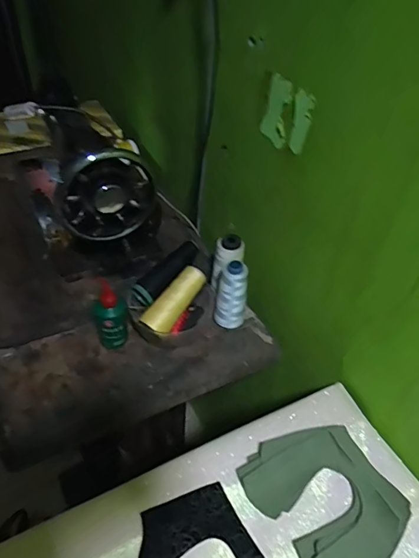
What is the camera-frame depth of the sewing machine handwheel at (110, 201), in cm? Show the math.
Edge pixels: (54, 196), (155, 196)
Real size across the line of sight: about 13.8 cm
Size in pixels = 155 - 54 = 101 px
Focal length: about 440 px
Depth = focal length * real size / size in pixels = 440 * 13.8 / 101 = 60.1 cm
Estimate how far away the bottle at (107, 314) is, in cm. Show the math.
Edge pixels: (105, 280), (105, 348)
Real size across the line of sight: about 9.5 cm
Size in pixels = 348 - 280 = 68 px
Depth = focal length * real size / size in pixels = 440 * 9.5 / 68 = 61.5 cm
